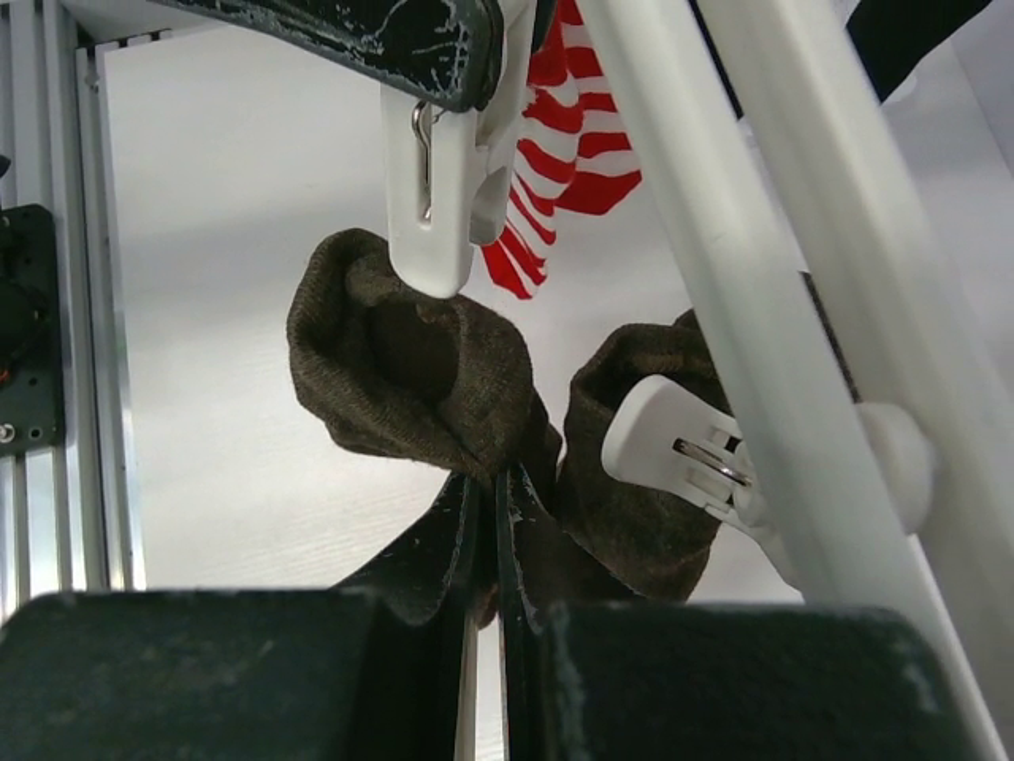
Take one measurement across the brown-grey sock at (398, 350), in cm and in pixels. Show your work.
True size ≈ 5.2 cm
Edges: (287, 322), (533, 385)
Size in the image = √((533 - 287)² + (385 - 322)²) = 254 px
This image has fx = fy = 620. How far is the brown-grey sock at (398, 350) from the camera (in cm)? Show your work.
Depth = focal length · true size / size in the image = 620 · 5.2 / 254 = 12.7 cm
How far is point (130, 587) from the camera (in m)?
0.436
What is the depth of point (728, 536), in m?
0.427
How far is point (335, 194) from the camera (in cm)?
49.8
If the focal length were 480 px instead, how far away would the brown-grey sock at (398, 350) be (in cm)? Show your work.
Depth = focal length · true size / size in the image = 480 · 5.2 / 254 = 9.8 cm
